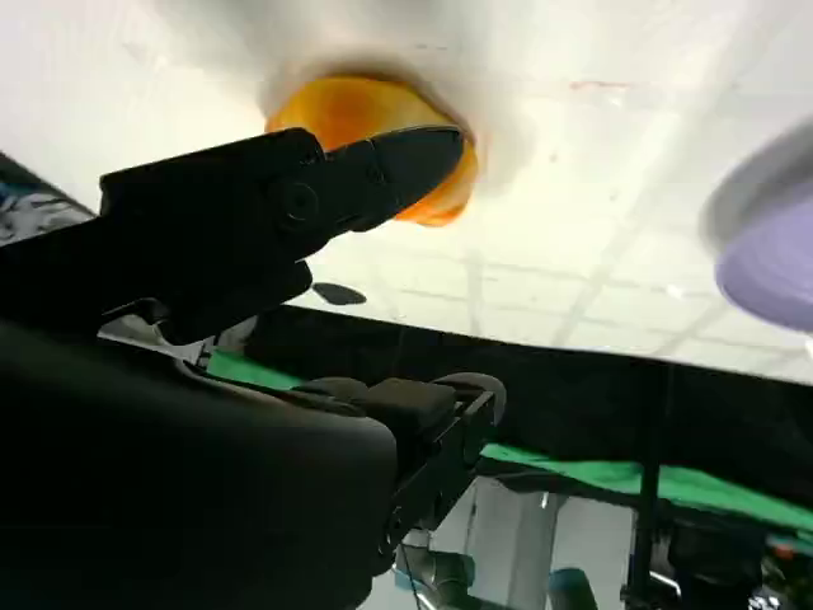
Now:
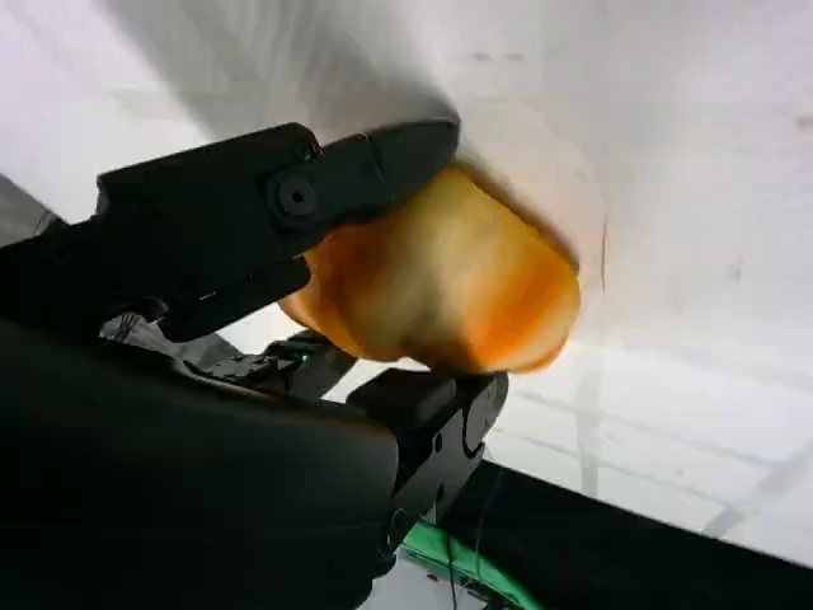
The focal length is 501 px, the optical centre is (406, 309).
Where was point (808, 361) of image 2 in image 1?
[598, 205]
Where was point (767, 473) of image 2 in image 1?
[585, 286]
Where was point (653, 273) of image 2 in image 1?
[518, 159]
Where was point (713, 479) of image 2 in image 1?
[555, 299]
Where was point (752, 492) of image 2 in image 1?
[578, 303]
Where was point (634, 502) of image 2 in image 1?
[506, 333]
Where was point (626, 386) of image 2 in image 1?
[502, 237]
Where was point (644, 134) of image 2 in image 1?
[514, 82]
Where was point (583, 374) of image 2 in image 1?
[474, 232]
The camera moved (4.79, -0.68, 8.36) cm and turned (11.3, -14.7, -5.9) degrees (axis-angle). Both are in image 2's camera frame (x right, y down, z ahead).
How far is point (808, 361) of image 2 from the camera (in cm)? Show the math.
Same point in image 1: (598, 205)
Lens distortion: small
Without the rotation = (598, 205) rotated by (-11.3, 14.7, 5.9) degrees = (766, 328)
Disparity in x = 766 - 808 = -42 px
Pixels from centre = 766 - 406 = 360 px
Depth = (focal length × move right - pixels from centre × move ahead) / disparity = (501 × 4.79 - 360 × 8.36) / (-42) = (2399.79 - 3009.6) / (-42) = -609.81 / (-42) = 14.5 cm
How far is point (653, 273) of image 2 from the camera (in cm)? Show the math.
Same point in image 1: (518, 159)
Lens distortion: small
Without the rotation = (518, 159) rotated by (-11.3, 14.7, 5.9) degrees = (669, 273)
Disparity in x = 669 - 653 = 16 px
Pixels from centre = 669 - 406 = 263 px
Depth = (focal length × move right - pixels from centre × move ahead) / disparity = (501 × 4.79 - 263 × 8.36) / 16 = (2399.79 - 2198.68) / 16 = 201.11 / 16 = 12.6 cm
